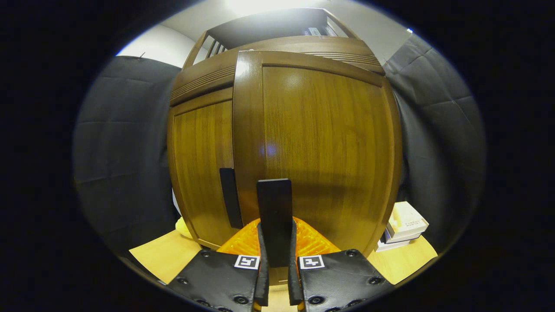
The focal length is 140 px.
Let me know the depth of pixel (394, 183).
17.2 centimetres

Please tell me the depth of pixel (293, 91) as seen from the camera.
14.1 centimetres

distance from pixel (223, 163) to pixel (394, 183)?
32.1 centimetres

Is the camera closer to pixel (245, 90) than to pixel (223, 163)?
yep

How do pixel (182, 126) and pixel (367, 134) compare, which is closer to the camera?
pixel (367, 134)

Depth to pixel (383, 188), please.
17.4 centimetres

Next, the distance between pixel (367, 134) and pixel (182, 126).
39.2 centimetres

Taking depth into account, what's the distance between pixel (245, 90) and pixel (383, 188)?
25.2 centimetres

